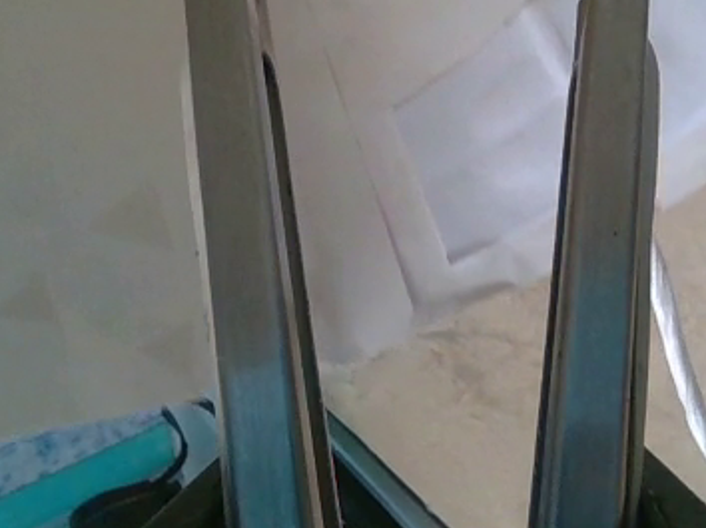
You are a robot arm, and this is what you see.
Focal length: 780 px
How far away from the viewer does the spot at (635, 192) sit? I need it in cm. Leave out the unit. 8.0
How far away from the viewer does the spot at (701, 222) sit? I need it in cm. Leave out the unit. 17.7
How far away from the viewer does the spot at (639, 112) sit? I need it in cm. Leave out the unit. 8.2
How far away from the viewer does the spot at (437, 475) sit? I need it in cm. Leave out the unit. 33.7
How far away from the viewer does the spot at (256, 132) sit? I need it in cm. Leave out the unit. 8.2
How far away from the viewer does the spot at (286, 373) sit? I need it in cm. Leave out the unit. 7.7
